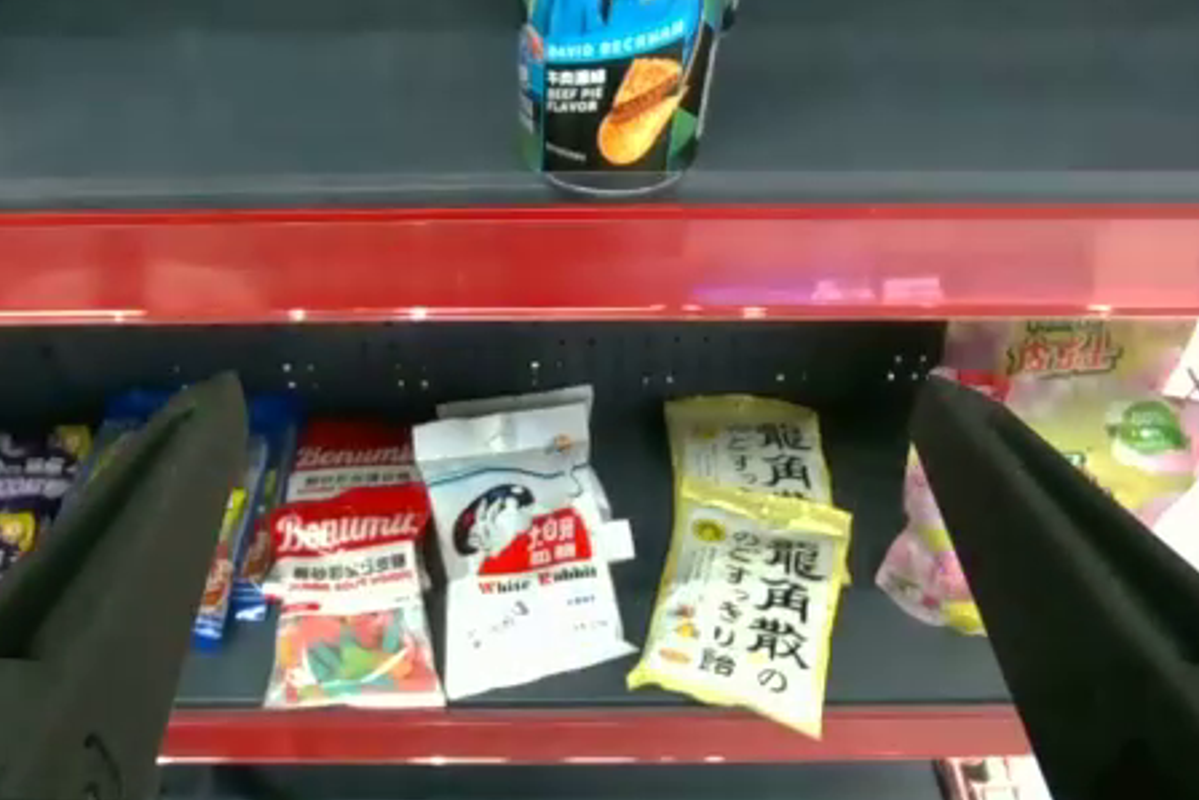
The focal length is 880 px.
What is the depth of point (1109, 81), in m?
0.365
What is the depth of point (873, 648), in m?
0.649
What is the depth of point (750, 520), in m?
0.697
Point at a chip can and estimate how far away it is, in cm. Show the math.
Position in the image: (622, 6)
Edges: (520, 73), (710, 73)
Size in pixels = 710 − 520 = 190 px
Physical size ≈ 6.1 cm
Depth = focal length × physical size ÷ size in pixels = 880 × 6.1 ÷ 190 = 28.3 cm
